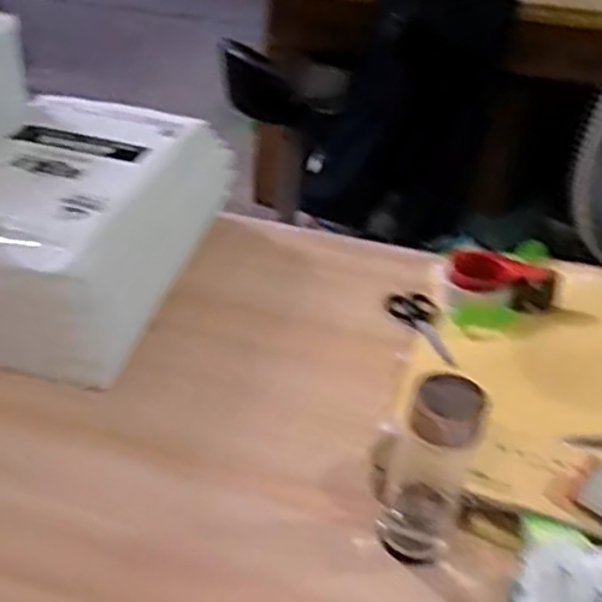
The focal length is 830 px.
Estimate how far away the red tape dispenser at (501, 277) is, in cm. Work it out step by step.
Edges: (446, 264), (554, 295)
Actual size ≈ 14.8 cm
Apparent size = √((554 - 446)² + (295 - 264)²) = 112 px
Depth = focal length · actual size / apparent size = 830 · 14.8 / 112 = 109.7 cm
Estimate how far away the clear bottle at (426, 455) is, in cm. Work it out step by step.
Edges: (461, 374), (396, 554)
Actual size ≈ 17.5 cm
Apparent size = √((461 - 396)² + (554 - 374)²) = 191 px
Depth = focal length · actual size / apparent size = 830 · 17.5 / 191 = 76.0 cm
